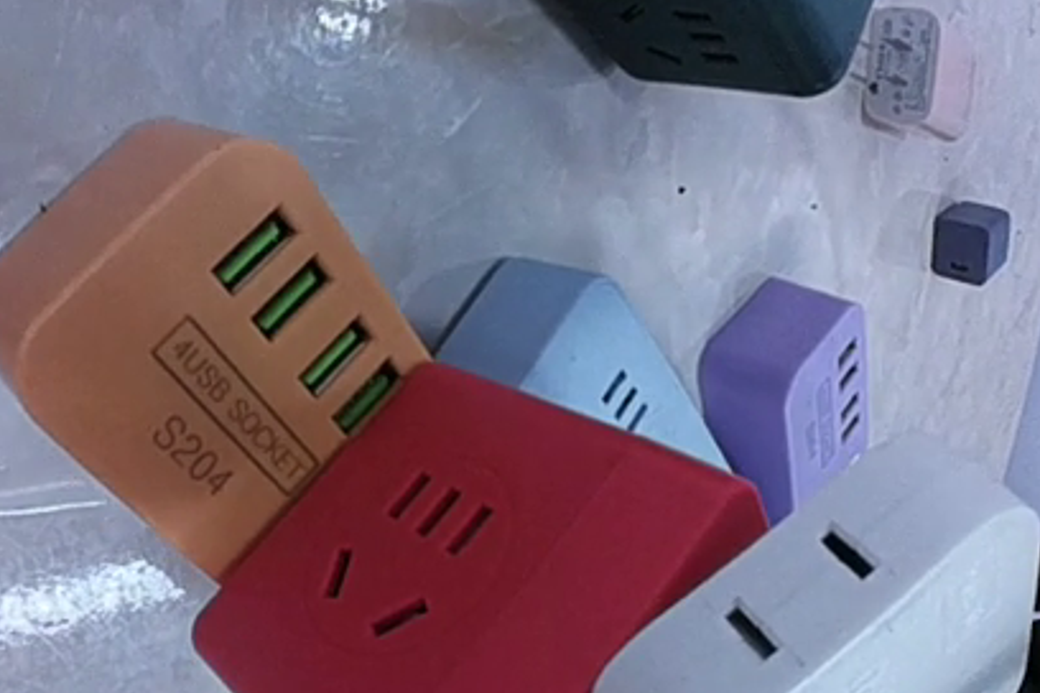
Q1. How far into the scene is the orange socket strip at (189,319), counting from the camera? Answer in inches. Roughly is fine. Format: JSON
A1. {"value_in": 4}

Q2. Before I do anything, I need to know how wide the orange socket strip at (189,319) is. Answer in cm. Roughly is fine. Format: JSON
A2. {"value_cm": 5}

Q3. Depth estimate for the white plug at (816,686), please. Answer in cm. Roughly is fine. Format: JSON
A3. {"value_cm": 8}

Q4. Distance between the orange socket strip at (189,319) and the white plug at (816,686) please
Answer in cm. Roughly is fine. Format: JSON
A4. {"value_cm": 9}

